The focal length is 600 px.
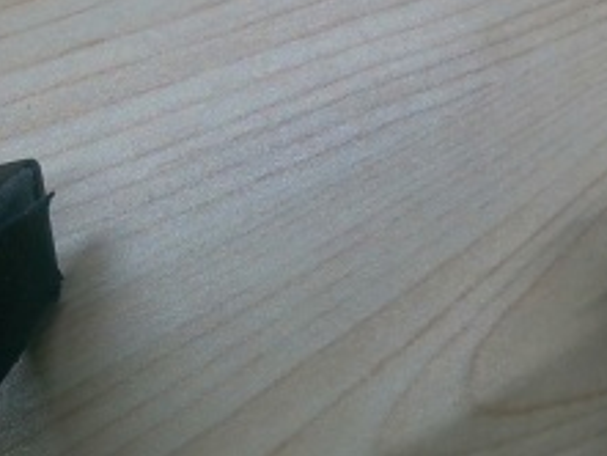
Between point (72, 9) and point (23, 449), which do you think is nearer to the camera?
point (23, 449)

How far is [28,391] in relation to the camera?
0.094 m

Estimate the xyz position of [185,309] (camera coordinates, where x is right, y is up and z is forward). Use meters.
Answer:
(-0.019, -0.013, 0.099)

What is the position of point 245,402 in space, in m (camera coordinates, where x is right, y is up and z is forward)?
(-0.009, -0.027, 0.095)

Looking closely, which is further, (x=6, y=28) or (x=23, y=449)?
(x=6, y=28)

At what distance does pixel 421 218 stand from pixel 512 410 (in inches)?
1.35

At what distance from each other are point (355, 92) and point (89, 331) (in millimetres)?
64

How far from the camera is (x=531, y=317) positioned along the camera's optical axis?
0.101m

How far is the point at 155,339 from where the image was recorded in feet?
0.319

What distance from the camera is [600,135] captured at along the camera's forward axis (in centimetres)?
11.2

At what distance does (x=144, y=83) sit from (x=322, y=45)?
3.5cm

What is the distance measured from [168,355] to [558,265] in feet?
0.222

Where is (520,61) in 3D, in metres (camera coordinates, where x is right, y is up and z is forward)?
(0.043, 0.033, 0.116)

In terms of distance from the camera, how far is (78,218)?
4.05 inches

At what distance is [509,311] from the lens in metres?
0.101

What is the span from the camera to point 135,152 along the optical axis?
107 mm

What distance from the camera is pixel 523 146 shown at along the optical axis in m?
0.110

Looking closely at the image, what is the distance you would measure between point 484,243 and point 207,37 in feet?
0.215

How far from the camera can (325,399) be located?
0.095 m

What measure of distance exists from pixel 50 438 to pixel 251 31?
80 mm
